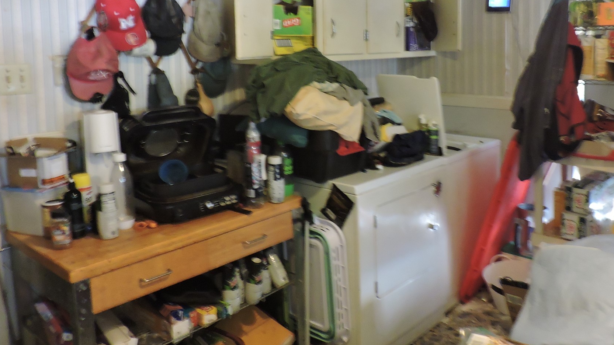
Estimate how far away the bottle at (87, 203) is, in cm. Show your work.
Edge pixels: (75, 173), (91, 229)
True size ≈ 22.0 cm
Apparent size = √((91 − 75)² + (229 − 173)²) = 58 px
Focal length ≈ 520 px
Depth = focal length × true size ÷ apparent size = 520 × 22.0 ÷ 58 = 197.2 cm
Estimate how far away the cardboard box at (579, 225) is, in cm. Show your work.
Edge pixels: (560, 228), (599, 228)
True size ≈ 21.2 cm
Apparent size = 599 − 560 = 39 px
Depth = focal length × true size ÷ apparent size = 520 × 21.2 ÷ 39 = 282.7 cm
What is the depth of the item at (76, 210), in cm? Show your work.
Edge pixels: (70, 181), (79, 238)
True size ≈ 20.3 cm
Apparent size = √((79 − 70)² + (238 − 181)²) = 58 px
Depth = focal length × true size ÷ apparent size = 520 × 20.3 ÷ 58 = 182.0 cm
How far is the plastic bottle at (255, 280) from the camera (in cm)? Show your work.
Edge pixels: (254, 256), (254, 304)
True size ≈ 19.7 cm
Apparent size = 304 − 256 = 48 px
Depth = focal length × true size ÷ apparent size = 520 × 19.7 ÷ 48 = 213.4 cm
